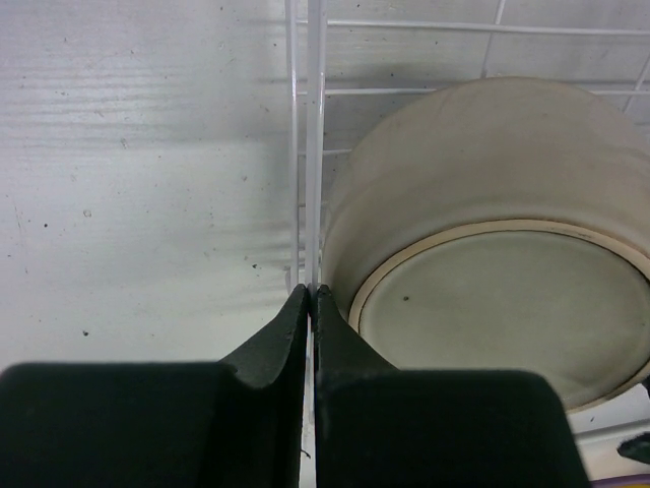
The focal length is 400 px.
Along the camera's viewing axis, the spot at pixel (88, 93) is 17.8 cm out.
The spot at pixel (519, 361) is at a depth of 15.5 cm.
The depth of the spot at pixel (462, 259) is 12.4 cm.
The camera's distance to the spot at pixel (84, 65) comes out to 17.1 cm.
